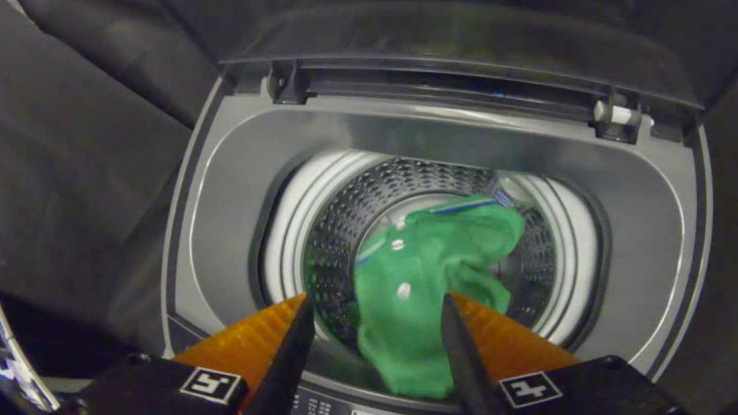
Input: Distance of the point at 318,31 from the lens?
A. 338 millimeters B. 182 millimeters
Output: B. 182 millimeters
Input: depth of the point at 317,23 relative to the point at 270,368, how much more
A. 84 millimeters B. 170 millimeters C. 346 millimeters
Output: A. 84 millimeters
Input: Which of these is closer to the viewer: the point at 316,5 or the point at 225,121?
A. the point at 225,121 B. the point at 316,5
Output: B. the point at 316,5
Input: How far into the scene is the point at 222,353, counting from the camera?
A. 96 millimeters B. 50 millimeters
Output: A. 96 millimeters
